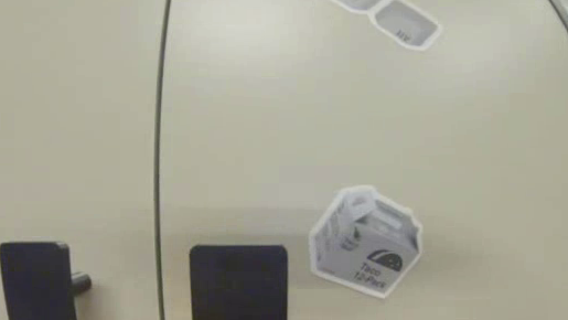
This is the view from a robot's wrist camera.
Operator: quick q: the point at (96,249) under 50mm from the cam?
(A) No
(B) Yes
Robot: A
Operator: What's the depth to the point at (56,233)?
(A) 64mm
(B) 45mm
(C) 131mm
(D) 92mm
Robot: C
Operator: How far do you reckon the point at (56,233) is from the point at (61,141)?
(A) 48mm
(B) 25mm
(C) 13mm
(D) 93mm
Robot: A
